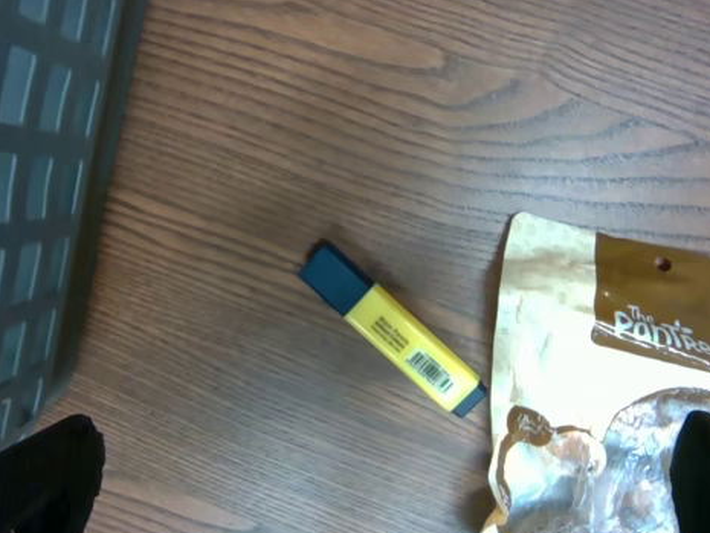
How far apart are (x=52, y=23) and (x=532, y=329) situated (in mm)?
234

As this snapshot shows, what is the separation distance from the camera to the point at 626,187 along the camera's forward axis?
0.248 m

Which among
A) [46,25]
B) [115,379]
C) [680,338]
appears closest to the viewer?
[46,25]

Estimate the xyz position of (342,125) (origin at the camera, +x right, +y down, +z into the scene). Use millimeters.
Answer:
(-6, -73, 259)

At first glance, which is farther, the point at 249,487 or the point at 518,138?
the point at 249,487

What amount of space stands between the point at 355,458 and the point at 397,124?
18.6cm

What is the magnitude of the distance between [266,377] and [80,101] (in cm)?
16.4

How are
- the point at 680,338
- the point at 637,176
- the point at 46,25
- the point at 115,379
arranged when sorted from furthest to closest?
the point at 115,379
the point at 637,176
the point at 680,338
the point at 46,25

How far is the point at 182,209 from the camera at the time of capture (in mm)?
273

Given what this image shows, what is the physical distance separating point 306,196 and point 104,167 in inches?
4.25

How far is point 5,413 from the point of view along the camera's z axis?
0.725 ft

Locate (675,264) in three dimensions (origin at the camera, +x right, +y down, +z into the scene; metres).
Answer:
(0.160, -0.001, 0.242)

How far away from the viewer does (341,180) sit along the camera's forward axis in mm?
262

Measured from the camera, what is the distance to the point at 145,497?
0.984 ft

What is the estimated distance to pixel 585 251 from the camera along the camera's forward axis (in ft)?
0.804

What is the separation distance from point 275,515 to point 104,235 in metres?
0.190

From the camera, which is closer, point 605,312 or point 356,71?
point 605,312

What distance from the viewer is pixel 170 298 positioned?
0.281 metres

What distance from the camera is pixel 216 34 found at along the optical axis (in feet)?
0.852

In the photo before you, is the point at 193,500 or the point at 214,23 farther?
the point at 193,500

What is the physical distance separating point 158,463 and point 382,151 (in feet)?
0.735

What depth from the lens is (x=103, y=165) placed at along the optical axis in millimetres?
265

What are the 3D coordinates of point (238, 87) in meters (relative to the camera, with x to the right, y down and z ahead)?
(-0.061, -0.094, 0.262)
